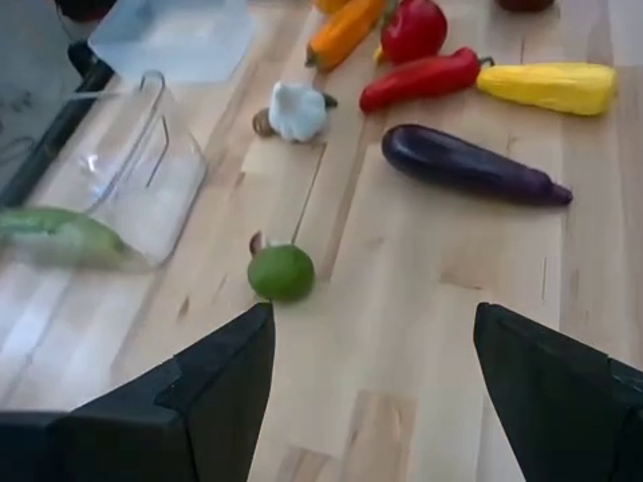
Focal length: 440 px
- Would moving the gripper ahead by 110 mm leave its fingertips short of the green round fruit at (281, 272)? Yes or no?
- Yes.
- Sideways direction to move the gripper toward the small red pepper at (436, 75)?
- Right.
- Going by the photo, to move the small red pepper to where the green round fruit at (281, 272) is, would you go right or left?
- Left.
